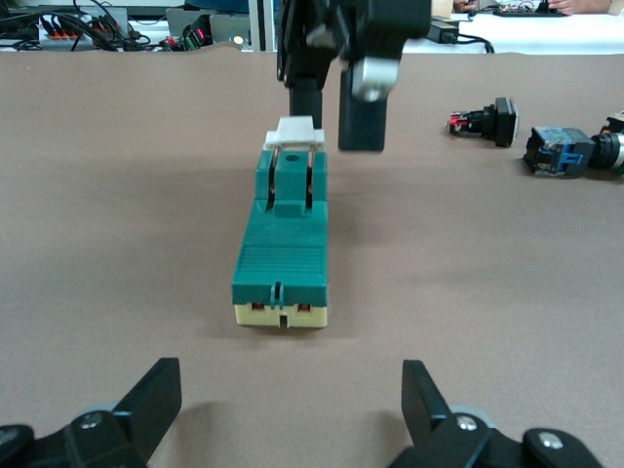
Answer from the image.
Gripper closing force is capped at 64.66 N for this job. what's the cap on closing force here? 64.66 N
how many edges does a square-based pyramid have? 8 edges
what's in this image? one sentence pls A black gripper holds or touches the white end of a teal and cream electrical component on a brown tabletop, with other small parts off to the right.
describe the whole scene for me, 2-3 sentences A teal electrical component with a cream base and a white end lies on a plain brown work surface, with black gripper fingers at its far end. Two black finger-like parts stick in from the bottom corners, and a few dark electrical parts sit at the right. Behind the table there's a tangle of cables on the left and someone's hand at the top right.
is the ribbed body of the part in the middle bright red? No, its ribbed body is teal green.
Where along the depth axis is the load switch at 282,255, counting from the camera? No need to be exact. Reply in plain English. The depth of the load switch at 282,255 is 181 mm.
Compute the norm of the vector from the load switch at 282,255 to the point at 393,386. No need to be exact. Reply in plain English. A string stretched from the load switch at 282,255 to the point at 393,386 would measure 76 mm.
